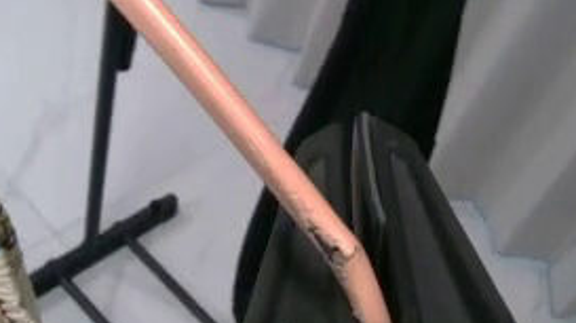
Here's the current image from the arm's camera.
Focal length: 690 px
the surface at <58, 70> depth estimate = 5 feet
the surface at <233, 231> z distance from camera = 4 feet
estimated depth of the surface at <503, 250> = 5 feet
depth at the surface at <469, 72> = 5 feet
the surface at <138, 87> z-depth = 5 feet
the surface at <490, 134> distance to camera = 5 feet
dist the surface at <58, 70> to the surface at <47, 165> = 1 foot
